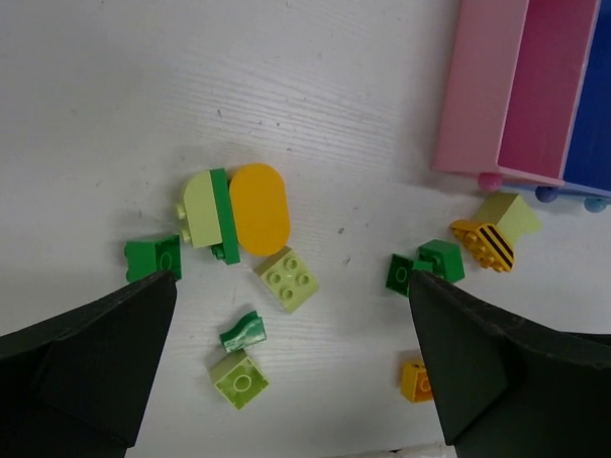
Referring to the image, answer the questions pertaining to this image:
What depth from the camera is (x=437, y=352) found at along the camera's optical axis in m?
0.119

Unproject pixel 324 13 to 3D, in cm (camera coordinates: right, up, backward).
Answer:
(1.4, 16.1, -29.7)

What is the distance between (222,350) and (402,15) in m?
0.304

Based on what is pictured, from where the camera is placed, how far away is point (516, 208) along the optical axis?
14.10 inches

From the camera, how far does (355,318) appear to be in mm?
345

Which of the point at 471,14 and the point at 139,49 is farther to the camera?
the point at 471,14

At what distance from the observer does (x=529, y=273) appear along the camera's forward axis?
423mm

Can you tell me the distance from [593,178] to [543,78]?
106 millimetres

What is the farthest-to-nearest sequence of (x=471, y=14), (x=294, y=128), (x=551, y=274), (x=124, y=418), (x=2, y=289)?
(x=551, y=274), (x=471, y=14), (x=294, y=128), (x=2, y=289), (x=124, y=418)

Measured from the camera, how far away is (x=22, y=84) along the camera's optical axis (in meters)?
0.232

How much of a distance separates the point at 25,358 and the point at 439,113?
34.9 centimetres

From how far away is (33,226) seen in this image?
0.799ft

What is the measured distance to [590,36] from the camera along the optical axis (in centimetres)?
30.7

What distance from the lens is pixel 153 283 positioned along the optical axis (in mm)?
132

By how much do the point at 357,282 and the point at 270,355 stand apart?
0.311 ft

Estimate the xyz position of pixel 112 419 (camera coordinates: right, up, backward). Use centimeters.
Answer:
(-5.1, -5.1, -10.3)

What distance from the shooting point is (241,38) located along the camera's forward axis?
0.909ft

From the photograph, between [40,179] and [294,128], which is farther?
[294,128]

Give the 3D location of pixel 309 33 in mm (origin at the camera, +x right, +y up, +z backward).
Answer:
(3, 145, -295)

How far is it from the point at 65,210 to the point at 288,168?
153mm

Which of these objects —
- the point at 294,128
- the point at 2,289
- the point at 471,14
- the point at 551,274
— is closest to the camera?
the point at 2,289

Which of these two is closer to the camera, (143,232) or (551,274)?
(143,232)

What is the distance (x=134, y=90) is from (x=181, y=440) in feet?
0.842
